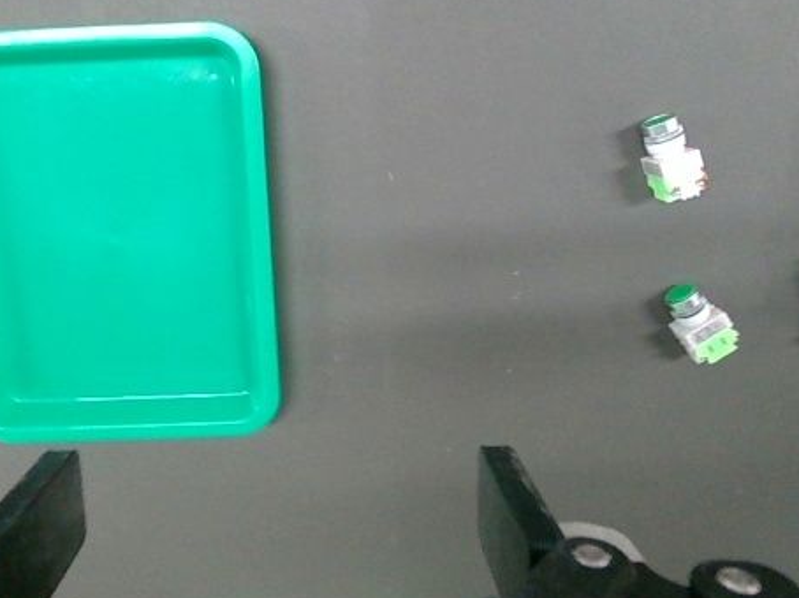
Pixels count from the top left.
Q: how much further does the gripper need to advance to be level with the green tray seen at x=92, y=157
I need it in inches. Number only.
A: 15.3
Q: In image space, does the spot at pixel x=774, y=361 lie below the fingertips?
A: no
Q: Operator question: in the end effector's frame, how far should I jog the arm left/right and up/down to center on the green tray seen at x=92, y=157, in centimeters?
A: 17.7 to the left; 9.1 up
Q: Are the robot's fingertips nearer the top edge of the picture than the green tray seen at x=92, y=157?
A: no
